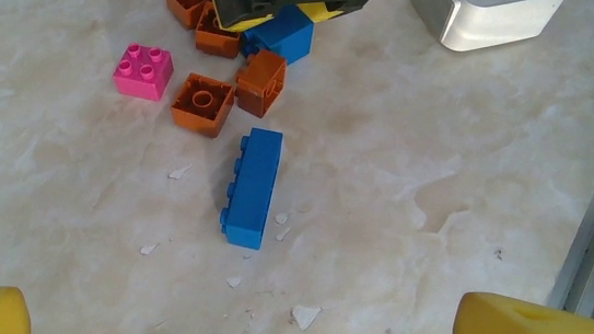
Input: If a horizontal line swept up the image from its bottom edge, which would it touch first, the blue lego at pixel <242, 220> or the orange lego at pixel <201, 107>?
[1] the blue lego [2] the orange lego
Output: 1
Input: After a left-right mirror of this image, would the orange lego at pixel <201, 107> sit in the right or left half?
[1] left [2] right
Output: 2
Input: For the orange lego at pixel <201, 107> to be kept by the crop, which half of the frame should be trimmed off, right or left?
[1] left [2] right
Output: 2
